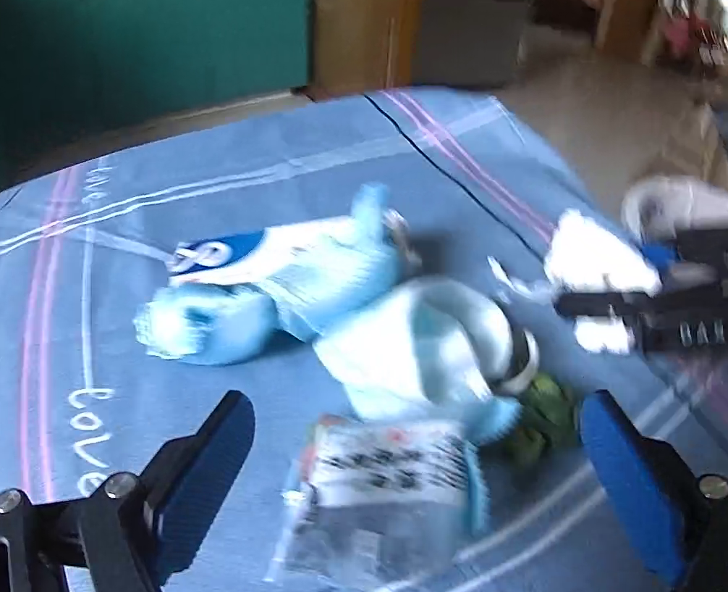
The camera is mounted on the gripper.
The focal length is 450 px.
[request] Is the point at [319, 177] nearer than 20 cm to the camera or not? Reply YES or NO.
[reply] NO.
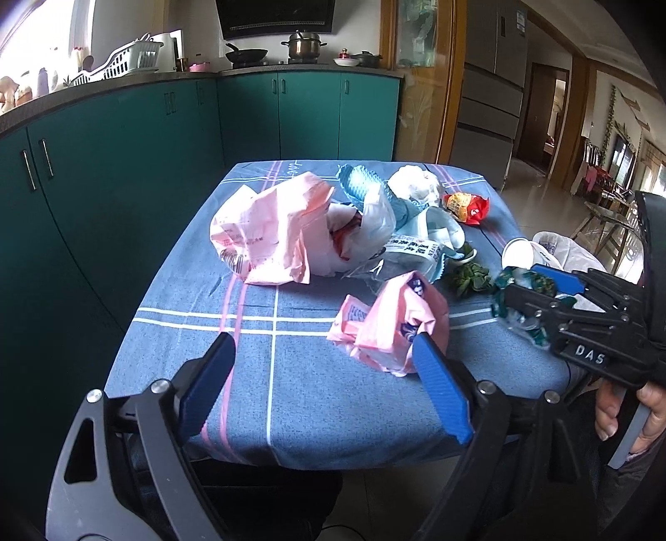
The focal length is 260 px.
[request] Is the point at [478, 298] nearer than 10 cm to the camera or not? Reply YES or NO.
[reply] NO.
